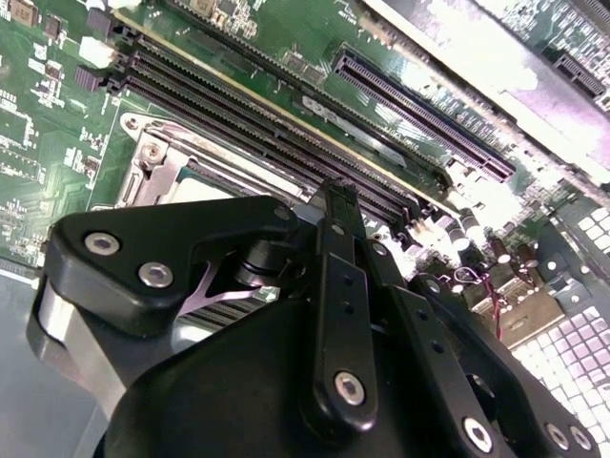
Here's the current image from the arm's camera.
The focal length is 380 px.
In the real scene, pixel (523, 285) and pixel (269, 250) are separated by 0.154 m, point to point.
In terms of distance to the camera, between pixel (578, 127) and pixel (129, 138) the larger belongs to pixel (129, 138).
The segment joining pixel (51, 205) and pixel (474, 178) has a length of 0.203 m.
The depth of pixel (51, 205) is 0.185 m.
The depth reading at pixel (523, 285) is 0.194 m.
